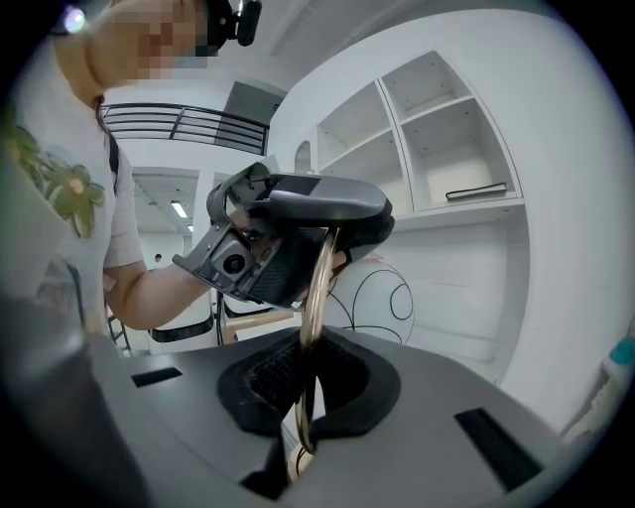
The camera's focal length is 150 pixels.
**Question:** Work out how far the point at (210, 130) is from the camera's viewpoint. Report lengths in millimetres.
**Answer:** 1852 millimetres

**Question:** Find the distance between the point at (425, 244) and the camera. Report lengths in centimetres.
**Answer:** 54.5 centimetres

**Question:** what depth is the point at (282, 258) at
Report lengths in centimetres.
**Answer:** 14.1 centimetres

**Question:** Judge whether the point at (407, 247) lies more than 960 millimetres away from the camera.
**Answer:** no

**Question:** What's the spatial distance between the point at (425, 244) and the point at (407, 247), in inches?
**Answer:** 3.1 inches

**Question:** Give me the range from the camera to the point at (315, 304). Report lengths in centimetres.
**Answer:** 9.7 centimetres

